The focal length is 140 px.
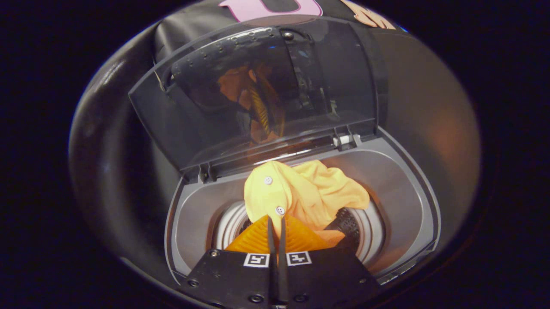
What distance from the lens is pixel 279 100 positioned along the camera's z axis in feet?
0.498

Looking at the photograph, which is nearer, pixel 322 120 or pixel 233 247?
pixel 233 247

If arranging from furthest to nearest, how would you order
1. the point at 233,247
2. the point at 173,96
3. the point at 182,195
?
1. the point at 182,195
2. the point at 173,96
3. the point at 233,247

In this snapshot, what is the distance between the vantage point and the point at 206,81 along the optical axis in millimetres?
122

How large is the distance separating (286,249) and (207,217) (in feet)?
0.669

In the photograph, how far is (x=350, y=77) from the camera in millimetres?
128

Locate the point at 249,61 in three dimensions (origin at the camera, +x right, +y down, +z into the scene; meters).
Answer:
(-0.031, -0.121, 0.113)

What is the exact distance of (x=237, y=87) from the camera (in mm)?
135

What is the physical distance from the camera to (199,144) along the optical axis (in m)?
0.183

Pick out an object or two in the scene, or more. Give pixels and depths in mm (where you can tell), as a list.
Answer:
- washing machine (403, 201)
- lid (258, 90): 141 mm
- yellow buttoned shirt (301, 192)

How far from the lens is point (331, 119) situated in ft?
0.556

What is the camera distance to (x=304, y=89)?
0.142m

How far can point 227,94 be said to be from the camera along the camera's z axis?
0.457ft

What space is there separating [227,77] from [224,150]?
0.118 meters

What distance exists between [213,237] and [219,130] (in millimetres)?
212

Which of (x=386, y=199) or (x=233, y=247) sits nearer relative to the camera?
(x=233, y=247)

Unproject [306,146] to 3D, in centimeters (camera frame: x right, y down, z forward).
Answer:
(3.9, -2.1, 19.6)

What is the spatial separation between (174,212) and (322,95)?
0.999 ft
